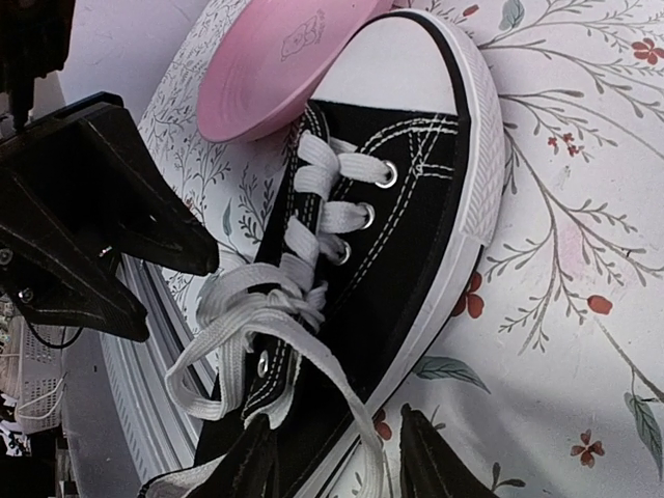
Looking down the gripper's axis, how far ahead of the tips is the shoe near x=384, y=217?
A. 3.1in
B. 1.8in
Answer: B
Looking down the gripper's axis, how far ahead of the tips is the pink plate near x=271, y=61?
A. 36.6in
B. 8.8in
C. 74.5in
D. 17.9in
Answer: B
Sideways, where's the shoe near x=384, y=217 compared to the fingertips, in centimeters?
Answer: right: 1.5cm
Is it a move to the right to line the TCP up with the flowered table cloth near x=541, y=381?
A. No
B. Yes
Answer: B
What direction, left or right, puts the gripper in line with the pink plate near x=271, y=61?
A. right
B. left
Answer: B
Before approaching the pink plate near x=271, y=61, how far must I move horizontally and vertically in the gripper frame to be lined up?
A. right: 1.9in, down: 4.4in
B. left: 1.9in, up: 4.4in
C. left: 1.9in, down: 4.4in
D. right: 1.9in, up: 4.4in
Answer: B
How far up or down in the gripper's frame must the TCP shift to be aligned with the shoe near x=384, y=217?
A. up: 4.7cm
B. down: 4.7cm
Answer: A
